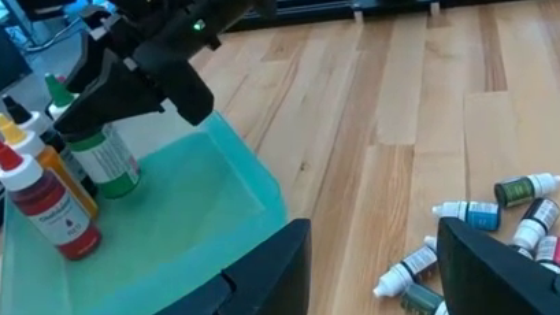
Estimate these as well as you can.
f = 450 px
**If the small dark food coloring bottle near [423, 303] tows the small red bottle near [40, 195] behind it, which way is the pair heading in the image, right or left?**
right

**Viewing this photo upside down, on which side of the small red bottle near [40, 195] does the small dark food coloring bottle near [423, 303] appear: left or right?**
left

